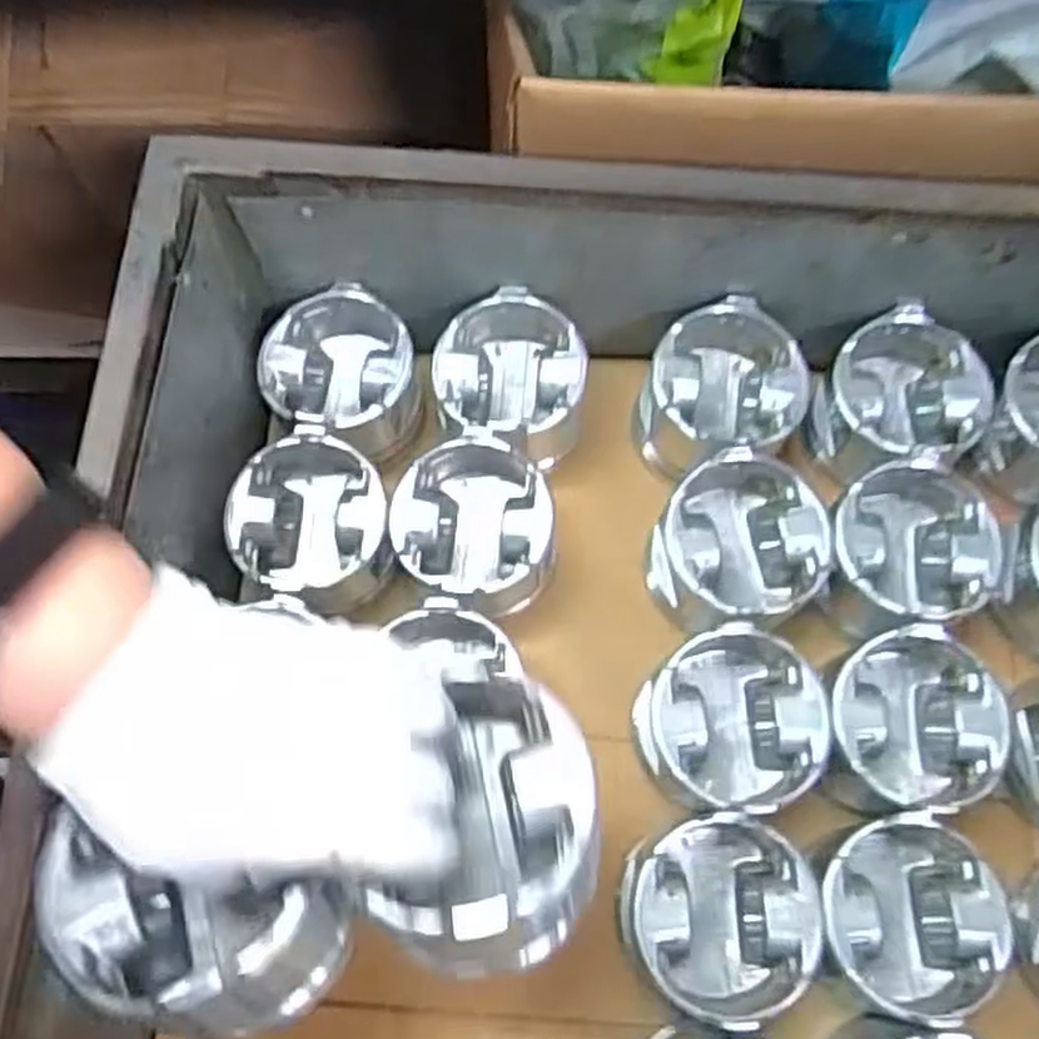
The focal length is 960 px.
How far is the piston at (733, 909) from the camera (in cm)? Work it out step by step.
Edge pixels: (723, 812), (723, 1031)
Actual size: about 12.1 cm
Size in the image = 1031 - 812 = 219 px
Distance from the camera = focal length * actual size / size in the image = 960 * 12.1 / 219 = 53.0 cm
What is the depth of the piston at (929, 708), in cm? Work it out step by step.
Edge pixels: (914, 624), (914, 811)
Actual size: about 11.1 cm
Size in the image = 811 - 624 = 187 px
Distance from the camera = focal length * actual size / size in the image = 960 * 11.1 / 187 = 57.0 cm
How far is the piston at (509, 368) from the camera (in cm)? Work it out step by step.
Edge pixels: (525, 289), (526, 456)
Actual size: about 11.3 cm
Size in the image = sqrt((526 - 525)^2 + (456 - 289)^2) = 167 px
Distance from the camera = focal length * actual size / size in the image = 960 * 11.3 / 167 = 65.0 cm
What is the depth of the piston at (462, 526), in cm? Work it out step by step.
Edge pixels: (484, 436), (485, 616)
Actual size: about 11.6 cm
Size in the image = sqrt((485 - 484)^2 + (616 - 436)^2) = 180 px
Distance from the camera = focal length * actual size / size in the image = 960 * 11.6 / 180 = 61.9 cm
